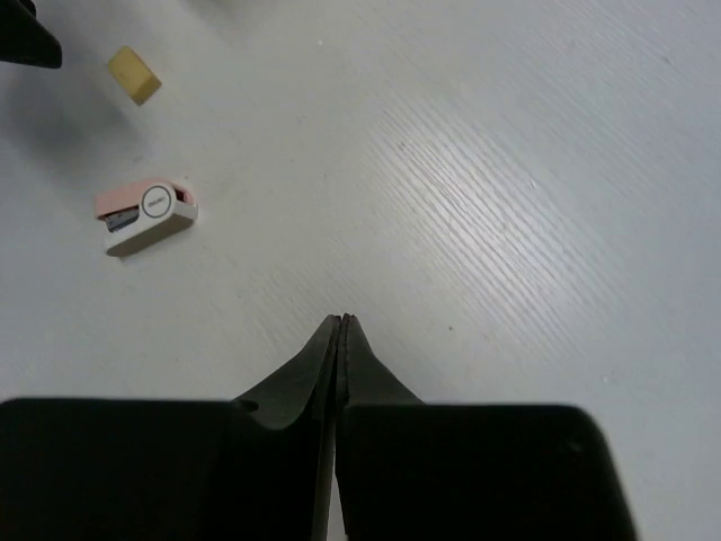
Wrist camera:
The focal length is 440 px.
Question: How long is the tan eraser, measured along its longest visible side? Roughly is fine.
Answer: 4cm

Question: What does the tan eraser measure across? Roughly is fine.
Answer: 2cm

